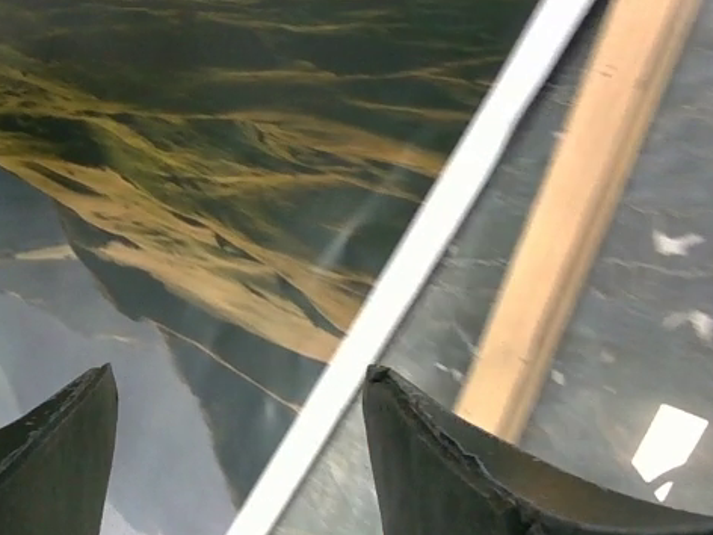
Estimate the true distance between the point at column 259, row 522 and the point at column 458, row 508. 189 mm
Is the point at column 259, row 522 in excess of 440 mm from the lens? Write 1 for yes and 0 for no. 0
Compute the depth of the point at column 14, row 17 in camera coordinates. 297 mm
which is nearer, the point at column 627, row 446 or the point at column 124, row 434 the point at column 627, row 446
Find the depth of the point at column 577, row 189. 205 mm
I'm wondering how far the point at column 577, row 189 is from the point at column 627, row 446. 81 mm
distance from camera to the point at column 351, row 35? 244 mm
